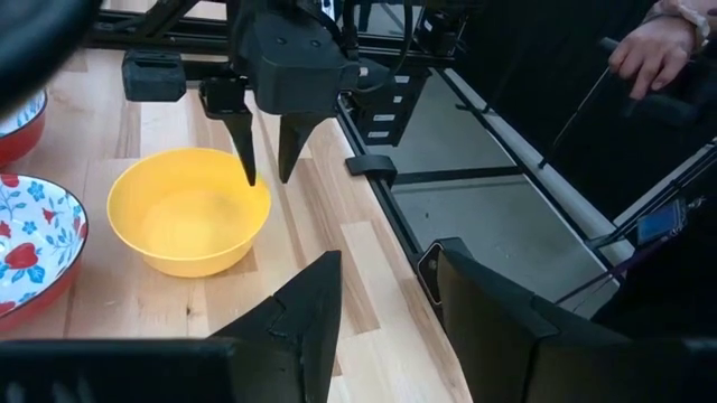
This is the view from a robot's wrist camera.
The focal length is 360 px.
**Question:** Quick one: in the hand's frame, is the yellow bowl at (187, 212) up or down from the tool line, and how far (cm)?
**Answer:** Down: 6.3 cm.

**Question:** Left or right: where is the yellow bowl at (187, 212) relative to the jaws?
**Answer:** Left.

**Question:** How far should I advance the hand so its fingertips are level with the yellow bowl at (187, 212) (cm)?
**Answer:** 20.9 cm.

